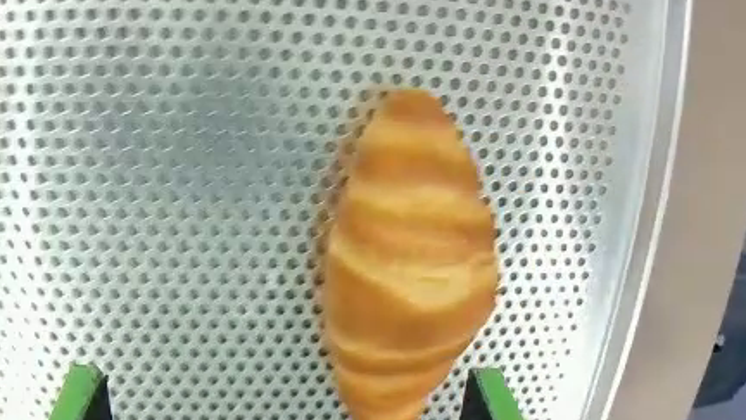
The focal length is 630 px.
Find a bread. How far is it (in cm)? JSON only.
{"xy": [411, 263], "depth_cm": 21.4}
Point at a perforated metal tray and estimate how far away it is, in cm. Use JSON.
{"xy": [63, 108], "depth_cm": 23.3}
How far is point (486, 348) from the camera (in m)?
0.283
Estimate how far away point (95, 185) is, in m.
0.240
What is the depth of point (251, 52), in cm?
23.2
